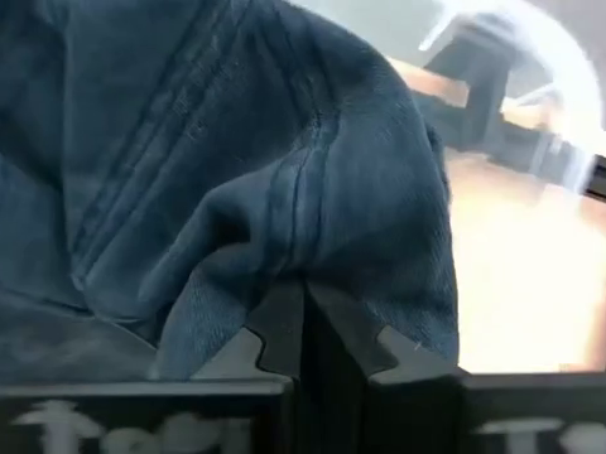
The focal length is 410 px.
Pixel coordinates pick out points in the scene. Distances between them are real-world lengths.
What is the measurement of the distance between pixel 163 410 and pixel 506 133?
0.279 m

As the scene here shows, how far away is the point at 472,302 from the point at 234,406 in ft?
0.852

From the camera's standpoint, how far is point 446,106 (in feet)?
0.856

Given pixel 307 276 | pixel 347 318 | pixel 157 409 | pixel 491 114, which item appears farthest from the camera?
pixel 491 114

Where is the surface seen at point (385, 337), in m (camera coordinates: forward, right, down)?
(0.072, 0.014, 0.019)

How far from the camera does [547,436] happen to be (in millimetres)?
37

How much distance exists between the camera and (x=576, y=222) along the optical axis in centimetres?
27.6

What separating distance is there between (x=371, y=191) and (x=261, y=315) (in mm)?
52

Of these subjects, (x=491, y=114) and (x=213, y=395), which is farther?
(x=491, y=114)

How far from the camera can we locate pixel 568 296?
27.4 centimetres

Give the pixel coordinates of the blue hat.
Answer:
(245, 165)

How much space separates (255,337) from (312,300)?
0.073 ft

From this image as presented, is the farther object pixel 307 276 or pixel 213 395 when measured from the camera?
pixel 307 276

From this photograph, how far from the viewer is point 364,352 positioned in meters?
0.066

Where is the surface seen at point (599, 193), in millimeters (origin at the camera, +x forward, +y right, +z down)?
(277, 189, -21)

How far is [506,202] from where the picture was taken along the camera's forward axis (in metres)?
0.271

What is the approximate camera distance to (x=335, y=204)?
0.112m

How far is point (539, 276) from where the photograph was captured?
0.892 ft
